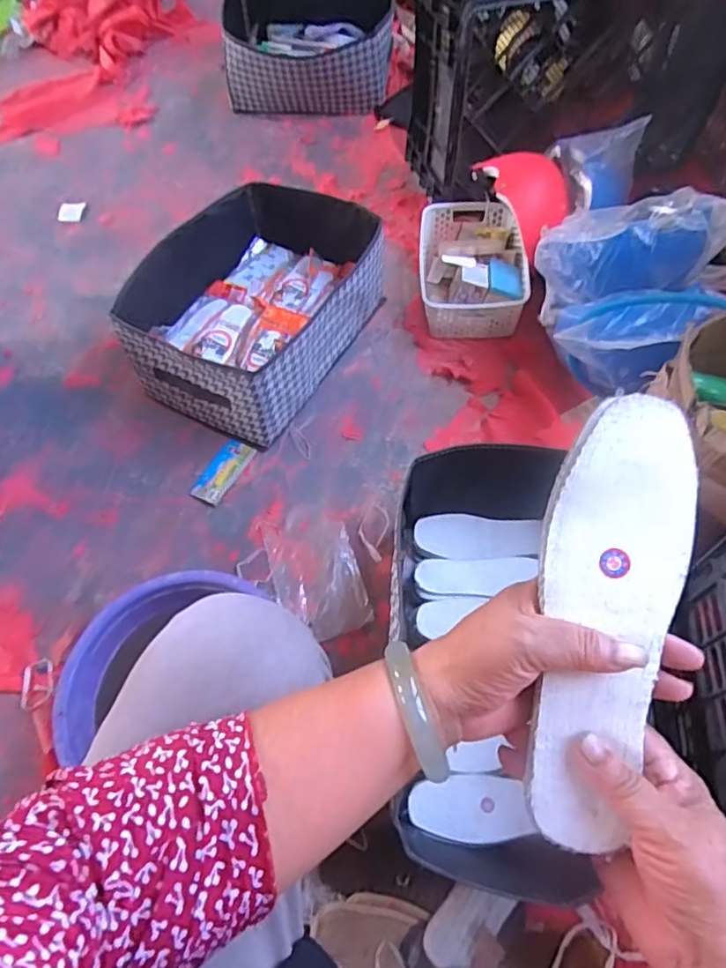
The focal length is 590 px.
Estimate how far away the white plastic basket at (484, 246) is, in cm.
118.1
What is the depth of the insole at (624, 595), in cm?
31.0
